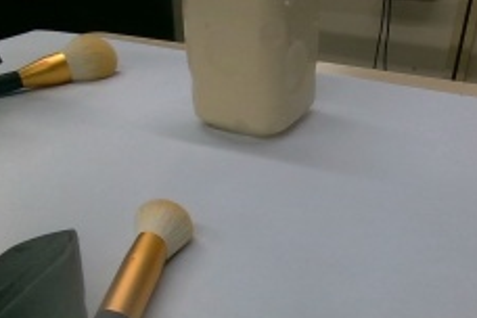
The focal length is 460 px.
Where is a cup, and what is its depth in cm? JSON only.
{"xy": [250, 1], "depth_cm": 28.4}
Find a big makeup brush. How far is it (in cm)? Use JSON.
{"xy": [86, 61], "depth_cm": 44.9}
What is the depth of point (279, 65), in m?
0.310
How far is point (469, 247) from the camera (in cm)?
23.2
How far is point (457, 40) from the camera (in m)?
1.387
